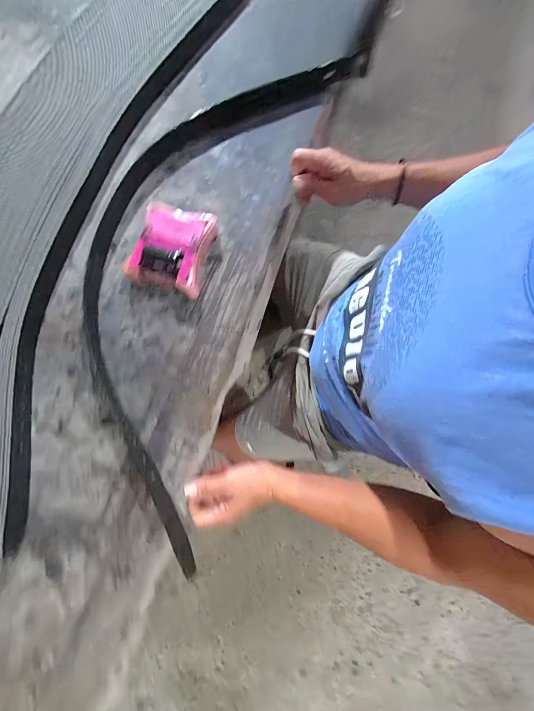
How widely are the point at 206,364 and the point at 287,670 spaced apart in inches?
49.78

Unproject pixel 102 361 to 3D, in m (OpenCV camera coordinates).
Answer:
(-0.230, 0.008, 0.422)

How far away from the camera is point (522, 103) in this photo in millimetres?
1440

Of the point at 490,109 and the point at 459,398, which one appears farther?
the point at 490,109

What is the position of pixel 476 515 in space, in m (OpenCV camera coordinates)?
(0.126, 0.096, 0.181)

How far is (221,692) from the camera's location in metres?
1.024

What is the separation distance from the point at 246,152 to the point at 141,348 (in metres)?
0.370

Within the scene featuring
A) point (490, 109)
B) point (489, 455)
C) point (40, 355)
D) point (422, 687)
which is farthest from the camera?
point (490, 109)

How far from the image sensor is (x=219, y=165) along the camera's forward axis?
49.6 cm

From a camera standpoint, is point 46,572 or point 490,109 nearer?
point 46,572

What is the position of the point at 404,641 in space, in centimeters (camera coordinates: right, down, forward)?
(48.8, 101.5, 106.8)

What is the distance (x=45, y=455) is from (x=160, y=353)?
19.7 centimetres

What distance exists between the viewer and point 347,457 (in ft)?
1.685

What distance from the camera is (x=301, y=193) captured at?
0.419 metres

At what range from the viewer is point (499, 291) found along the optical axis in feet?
0.622

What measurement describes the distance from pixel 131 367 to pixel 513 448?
16.35 inches

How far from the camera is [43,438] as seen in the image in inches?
15.83

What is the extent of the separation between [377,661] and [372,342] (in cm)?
135.2

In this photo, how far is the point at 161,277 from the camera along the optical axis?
43.7cm

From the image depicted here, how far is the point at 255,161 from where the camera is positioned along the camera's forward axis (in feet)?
1.657

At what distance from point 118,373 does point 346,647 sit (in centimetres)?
128.7

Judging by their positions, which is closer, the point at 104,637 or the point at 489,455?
the point at 489,455

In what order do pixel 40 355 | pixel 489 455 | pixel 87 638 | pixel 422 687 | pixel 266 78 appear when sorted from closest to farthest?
pixel 489 455, pixel 87 638, pixel 40 355, pixel 266 78, pixel 422 687
